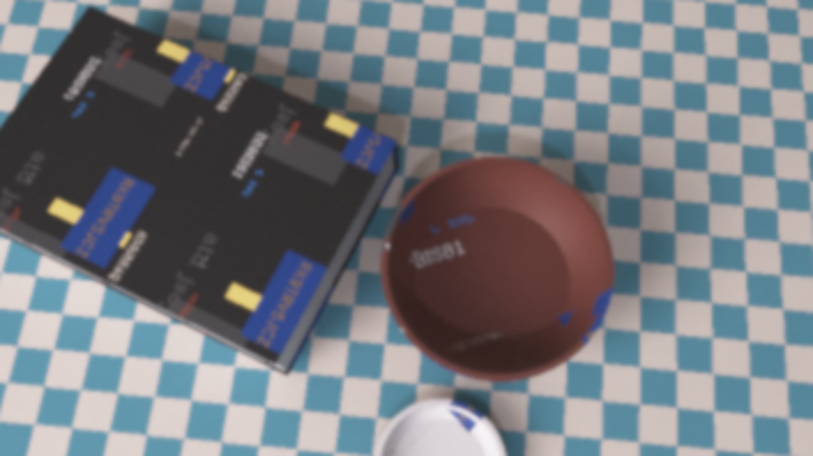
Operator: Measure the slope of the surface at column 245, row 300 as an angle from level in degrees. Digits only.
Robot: 0
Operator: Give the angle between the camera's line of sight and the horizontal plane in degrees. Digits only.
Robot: 71
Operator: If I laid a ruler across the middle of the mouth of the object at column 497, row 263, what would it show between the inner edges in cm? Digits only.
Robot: 10.0
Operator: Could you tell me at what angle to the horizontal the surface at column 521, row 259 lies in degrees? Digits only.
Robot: 0
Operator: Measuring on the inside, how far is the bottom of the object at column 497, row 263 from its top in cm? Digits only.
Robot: 2.8
